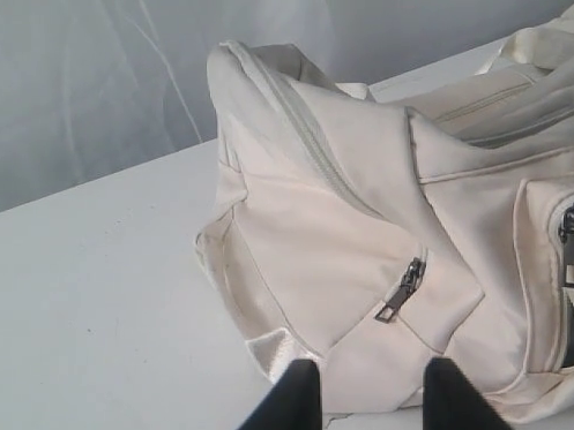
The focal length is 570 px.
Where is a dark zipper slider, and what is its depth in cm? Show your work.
Location: (411, 279)
Edge pixels: (383, 322), (423, 261)
Apparent size = √((423 - 383)² + (322 - 261)²) = 73 px
Physical size ≈ 3.8 cm
Distance from the camera = focal length · physical size / apparent size = 570 · 3.8 / 73 = 29.7 cm
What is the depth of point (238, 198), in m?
0.424
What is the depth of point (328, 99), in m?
0.245
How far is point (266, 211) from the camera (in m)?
0.392
